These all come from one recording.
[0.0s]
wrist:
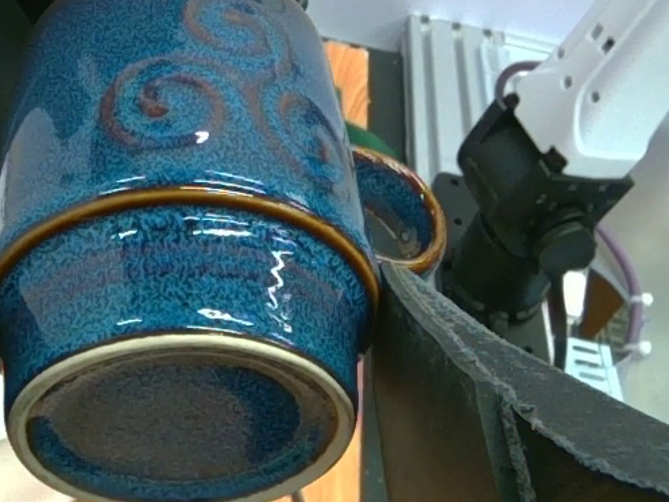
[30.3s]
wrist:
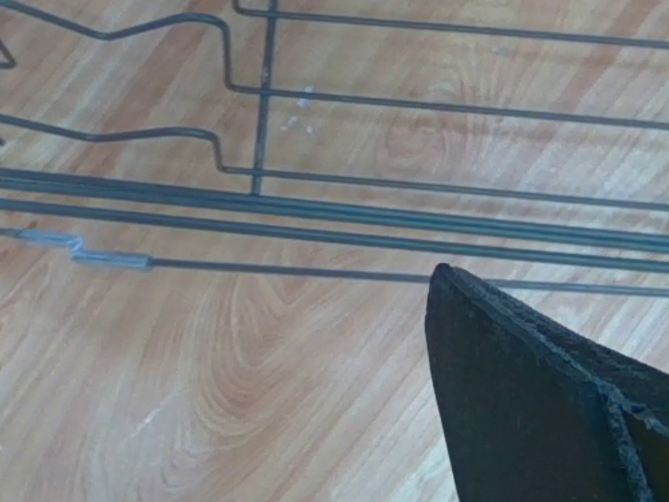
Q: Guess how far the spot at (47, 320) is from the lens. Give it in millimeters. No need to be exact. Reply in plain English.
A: The depth at the spot at (47, 320) is 334 millimeters.
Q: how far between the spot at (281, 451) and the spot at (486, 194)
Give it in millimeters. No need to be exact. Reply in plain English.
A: Going straight from the spot at (281, 451) to the spot at (486, 194) covers 127 millimeters.
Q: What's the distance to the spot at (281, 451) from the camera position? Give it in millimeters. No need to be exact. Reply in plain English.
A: The z-distance from the camera to the spot at (281, 451) is 343 millimeters.
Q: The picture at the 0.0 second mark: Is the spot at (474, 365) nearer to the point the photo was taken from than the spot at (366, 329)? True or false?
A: true
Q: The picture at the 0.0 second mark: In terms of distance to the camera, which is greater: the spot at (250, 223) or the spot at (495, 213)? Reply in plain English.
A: Checking the spot at (250, 223) against the spot at (495, 213), the farther from the camera turns out to be the spot at (495, 213).
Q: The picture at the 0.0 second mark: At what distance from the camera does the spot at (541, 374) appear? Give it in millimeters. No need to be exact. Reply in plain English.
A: The spot at (541, 374) has a depth from the camera of 104 millimeters.
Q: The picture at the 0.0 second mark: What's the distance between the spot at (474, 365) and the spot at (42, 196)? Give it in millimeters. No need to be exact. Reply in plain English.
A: Between the spot at (474, 365) and the spot at (42, 196), the distance is 62 millimeters.
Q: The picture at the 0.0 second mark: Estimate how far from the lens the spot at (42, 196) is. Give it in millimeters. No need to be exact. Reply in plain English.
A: The range from the camera to the spot at (42, 196) is 120 millimeters.
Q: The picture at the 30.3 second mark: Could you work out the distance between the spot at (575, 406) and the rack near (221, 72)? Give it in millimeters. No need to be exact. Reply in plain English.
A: The 3D distance between the spot at (575, 406) and the rack near (221, 72) comes to 271 millimeters.
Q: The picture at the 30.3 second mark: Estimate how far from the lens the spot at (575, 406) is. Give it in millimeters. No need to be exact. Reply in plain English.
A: The z-distance from the camera to the spot at (575, 406) is 99 millimeters.
